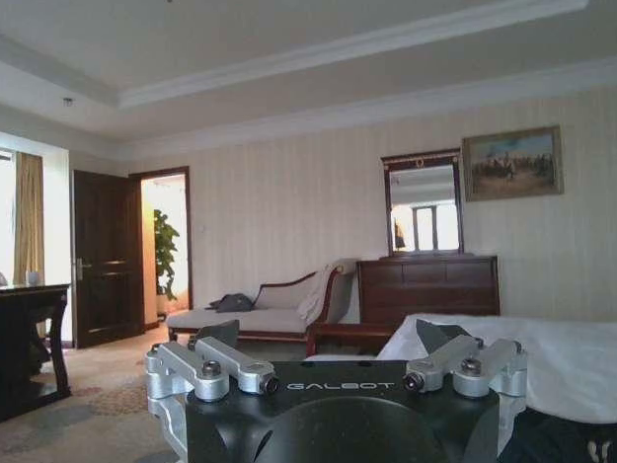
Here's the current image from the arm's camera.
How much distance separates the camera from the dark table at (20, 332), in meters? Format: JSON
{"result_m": 2.62}
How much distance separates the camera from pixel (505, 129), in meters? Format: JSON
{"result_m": 3.58}
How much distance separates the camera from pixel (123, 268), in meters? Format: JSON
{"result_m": 4.76}
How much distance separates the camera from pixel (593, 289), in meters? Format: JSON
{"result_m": 3.29}
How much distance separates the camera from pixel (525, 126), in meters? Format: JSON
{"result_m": 3.52}
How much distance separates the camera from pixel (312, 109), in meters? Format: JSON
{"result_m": 4.13}
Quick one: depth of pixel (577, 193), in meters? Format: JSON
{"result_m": 3.37}
